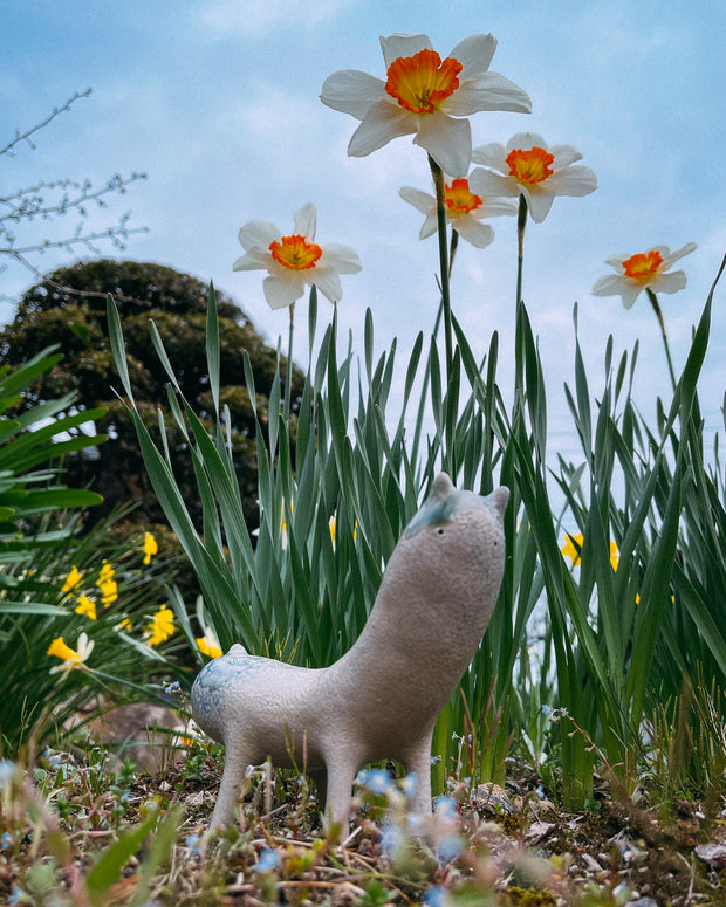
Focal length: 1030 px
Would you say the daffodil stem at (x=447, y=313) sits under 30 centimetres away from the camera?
no
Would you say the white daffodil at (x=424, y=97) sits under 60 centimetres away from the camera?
yes
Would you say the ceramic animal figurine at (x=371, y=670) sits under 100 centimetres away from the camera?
yes
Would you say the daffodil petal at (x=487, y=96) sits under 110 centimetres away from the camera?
yes
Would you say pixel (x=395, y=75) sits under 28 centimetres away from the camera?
no
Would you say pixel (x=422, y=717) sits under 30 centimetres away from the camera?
no
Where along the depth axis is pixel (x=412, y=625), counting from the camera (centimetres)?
40 centimetres
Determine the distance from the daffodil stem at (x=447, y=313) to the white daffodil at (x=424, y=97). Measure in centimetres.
10 centimetres
